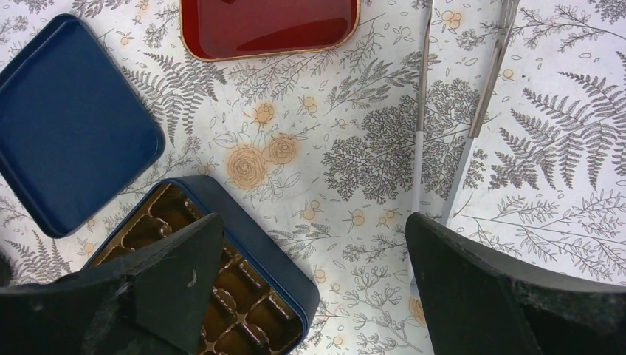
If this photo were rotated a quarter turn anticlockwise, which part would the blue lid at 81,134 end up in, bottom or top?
bottom
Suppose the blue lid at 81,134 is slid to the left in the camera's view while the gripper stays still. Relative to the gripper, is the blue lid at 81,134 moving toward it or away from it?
away from it
